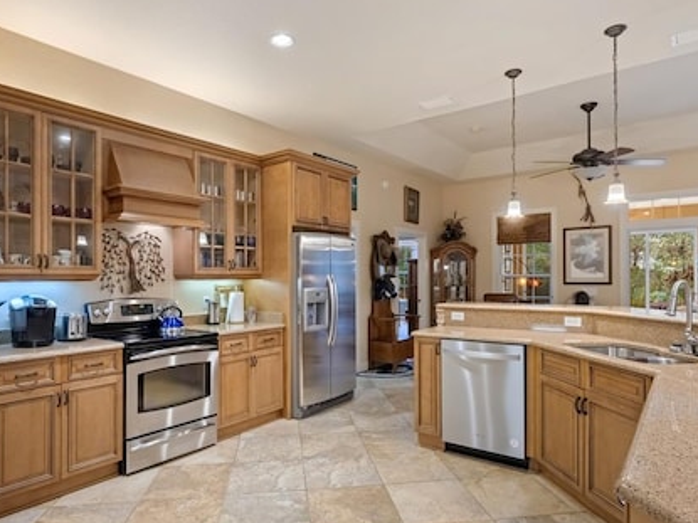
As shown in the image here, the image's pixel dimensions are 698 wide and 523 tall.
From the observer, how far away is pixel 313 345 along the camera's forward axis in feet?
14.7

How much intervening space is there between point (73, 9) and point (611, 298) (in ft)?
22.9

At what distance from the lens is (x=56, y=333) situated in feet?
10.4

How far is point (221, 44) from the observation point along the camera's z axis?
10.6ft

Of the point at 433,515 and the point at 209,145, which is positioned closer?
the point at 433,515

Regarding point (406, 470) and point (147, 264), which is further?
point (147, 264)

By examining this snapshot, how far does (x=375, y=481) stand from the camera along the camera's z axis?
2.98 metres

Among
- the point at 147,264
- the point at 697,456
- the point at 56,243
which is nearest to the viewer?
the point at 697,456

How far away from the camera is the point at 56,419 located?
106 inches

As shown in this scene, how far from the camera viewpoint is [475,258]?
25.5 feet

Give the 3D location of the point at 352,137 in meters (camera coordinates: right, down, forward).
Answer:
(0.03, -1.45, 5.48)

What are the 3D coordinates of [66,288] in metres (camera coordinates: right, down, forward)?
(-2.06, 0.20, 3.29)

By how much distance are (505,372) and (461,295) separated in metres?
4.41

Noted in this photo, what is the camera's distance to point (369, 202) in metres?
6.33

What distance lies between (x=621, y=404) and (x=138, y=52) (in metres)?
3.81

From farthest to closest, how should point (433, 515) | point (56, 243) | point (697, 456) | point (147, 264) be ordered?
1. point (147, 264)
2. point (56, 243)
3. point (433, 515)
4. point (697, 456)

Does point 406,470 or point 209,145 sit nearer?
point 406,470

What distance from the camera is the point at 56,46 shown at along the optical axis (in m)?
3.26

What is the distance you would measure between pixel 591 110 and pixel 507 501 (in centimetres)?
475

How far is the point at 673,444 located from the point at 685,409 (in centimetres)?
44

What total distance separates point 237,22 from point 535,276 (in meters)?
5.93

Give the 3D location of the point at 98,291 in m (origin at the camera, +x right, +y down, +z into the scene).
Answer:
(-1.93, 0.24, 3.48)

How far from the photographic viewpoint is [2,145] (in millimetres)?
2885
